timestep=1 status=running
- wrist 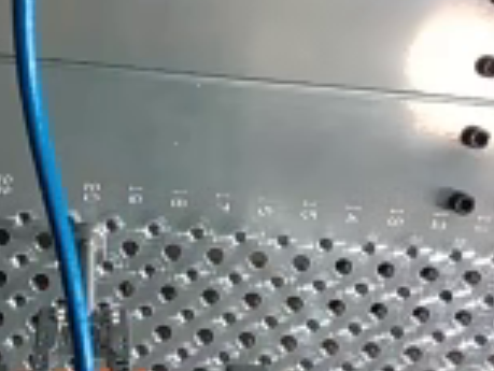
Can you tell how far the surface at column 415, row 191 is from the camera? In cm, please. 46
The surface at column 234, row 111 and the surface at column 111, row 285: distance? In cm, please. 10
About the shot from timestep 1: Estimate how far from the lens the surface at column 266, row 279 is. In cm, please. 46
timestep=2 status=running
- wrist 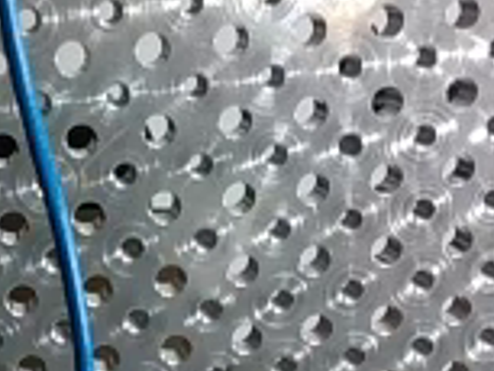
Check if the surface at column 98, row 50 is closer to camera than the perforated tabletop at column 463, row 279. Yes
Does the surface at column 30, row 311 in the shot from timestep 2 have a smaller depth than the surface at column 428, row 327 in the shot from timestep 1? Yes
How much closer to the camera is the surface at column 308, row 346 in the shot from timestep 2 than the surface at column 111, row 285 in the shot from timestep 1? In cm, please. 17
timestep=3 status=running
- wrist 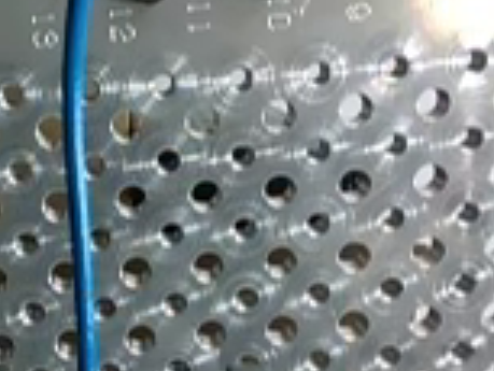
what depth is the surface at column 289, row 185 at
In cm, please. 27
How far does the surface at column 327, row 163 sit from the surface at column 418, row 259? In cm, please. 4
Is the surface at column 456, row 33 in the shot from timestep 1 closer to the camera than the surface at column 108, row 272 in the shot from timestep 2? No
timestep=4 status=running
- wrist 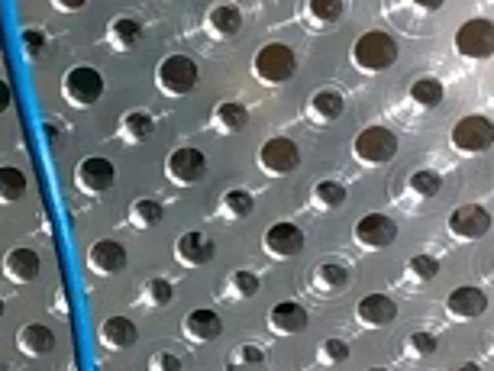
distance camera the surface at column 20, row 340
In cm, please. 23
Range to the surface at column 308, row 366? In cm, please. 24
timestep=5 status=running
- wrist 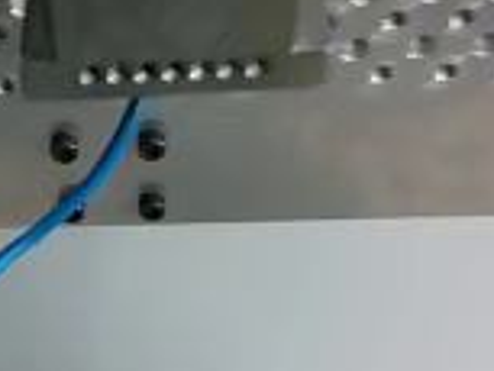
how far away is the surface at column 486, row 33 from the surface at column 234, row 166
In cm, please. 9
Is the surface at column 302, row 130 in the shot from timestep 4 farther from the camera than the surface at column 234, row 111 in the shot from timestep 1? No
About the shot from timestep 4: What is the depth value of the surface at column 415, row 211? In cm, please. 22
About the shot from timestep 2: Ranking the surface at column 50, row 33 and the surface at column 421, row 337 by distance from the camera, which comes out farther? surface at column 421, row 337
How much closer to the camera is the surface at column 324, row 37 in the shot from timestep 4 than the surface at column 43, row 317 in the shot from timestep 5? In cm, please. 45
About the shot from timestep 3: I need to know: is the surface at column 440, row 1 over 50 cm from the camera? No
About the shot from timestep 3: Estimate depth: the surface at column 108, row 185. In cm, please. 26
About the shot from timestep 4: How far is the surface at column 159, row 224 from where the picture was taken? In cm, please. 22
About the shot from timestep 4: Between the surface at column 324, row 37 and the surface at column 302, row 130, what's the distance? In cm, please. 2
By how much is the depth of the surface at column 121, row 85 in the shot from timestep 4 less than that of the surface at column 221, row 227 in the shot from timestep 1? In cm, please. 24
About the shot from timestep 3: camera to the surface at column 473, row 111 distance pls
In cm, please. 27
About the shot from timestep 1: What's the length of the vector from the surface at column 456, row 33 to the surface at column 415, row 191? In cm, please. 7
